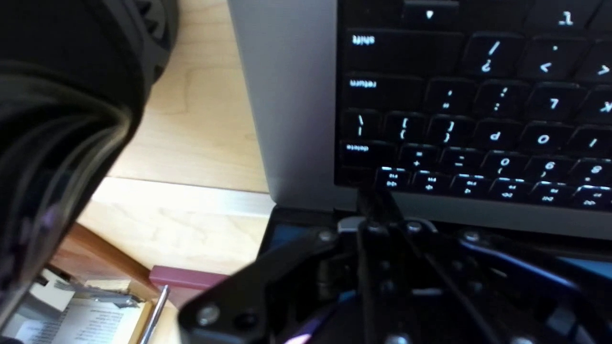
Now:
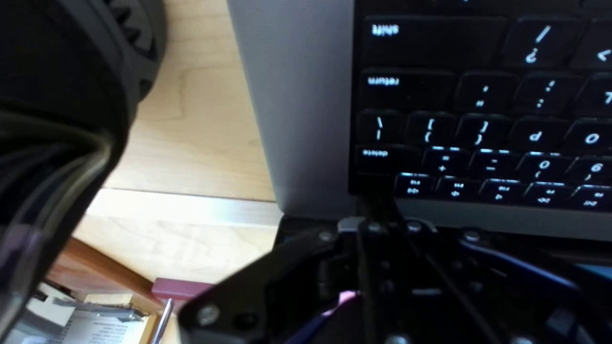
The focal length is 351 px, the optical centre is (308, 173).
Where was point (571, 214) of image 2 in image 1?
[533, 209]
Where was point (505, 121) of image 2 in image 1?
[468, 122]
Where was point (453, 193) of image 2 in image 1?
[427, 186]
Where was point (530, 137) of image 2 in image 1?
[491, 137]
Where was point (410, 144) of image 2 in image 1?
[388, 140]
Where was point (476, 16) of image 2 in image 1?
[439, 31]
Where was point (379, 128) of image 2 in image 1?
[360, 125]
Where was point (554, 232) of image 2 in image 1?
[519, 226]
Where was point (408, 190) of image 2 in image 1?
[387, 183]
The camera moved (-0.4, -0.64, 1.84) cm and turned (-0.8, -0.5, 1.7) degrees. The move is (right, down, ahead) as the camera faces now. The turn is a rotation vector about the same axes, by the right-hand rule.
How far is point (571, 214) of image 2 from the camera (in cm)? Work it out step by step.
Match in image 1: (533, 209)
Lens distortion: small
With the camera's turn undone = (533, 209) rotated by (0.8, 0.5, -1.7) degrees = (538, 197)
Parallax in x = 538 − 571 = -33 px
Pixels from centre = 538 − 308 = 230 px
Depth = (focal length × move right − pixels from centre × move ahead) ÷ parallax = (351 × (-0.4) − 230 × 1.84) ÷ (-33) = (-140.4 − 423.2) ÷ (-33) = -563.6 ÷ (-33) = 17.1 cm
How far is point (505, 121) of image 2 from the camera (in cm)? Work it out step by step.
Match in image 1: (468, 122)
Lens distortion: small
With the camera's turn undone = (468, 122) rotated by (0.8, 0.5, -1.7) degrees = (470, 112)
Parallax in x = 470 − 505 = -35 px
Pixels from centre = 470 − 308 = 162 px
Depth = (focal length × move right − pixels from centre × move ahead) ÷ parallax = (351 × (-0.4) − 162 × 1.84) ÷ (-35) = (-140.4 − 298.08) ÷ (-35) = -438.48 ÷ (-35) = 12.5 cm
